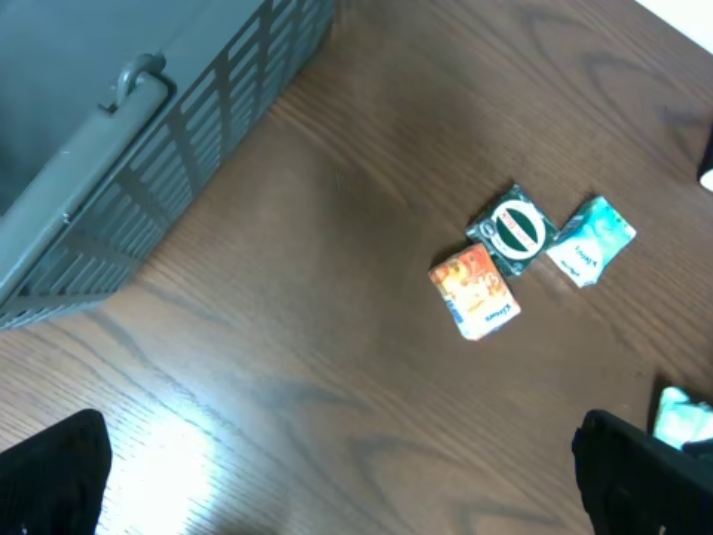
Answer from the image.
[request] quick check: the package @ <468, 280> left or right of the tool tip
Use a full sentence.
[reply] Relative to my fingers, the package @ <468, 280> is on my right.
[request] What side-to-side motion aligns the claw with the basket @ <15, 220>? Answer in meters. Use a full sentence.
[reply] To line the gripper up with the basket @ <15, 220>, it needs to move 0.114 m left.
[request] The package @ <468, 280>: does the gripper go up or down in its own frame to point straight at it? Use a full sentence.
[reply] To aim directly at the package @ <468, 280>, the end effector must shift, in its own frame, down.
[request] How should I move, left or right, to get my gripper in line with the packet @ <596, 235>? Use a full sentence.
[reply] The packet @ <596, 235> lies to the gripper's right.
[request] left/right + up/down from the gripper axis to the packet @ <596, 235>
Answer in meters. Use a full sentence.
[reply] The in-plane displacement from the gripper axis to the packet @ <596, 235> amounts to 0.243 m right and 0.099 m down.
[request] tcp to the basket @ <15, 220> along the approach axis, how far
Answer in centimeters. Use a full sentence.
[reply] Moving straight along its axis, the tool tip reaches the level of the basket @ <15, 220> after 8.9 cm.
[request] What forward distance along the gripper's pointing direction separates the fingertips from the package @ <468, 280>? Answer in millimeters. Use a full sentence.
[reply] Depth-wise, along the approach, the package @ <468, 280> lies in front of the fingers by 310 mm.
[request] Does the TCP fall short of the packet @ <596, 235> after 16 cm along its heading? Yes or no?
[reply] Yes.
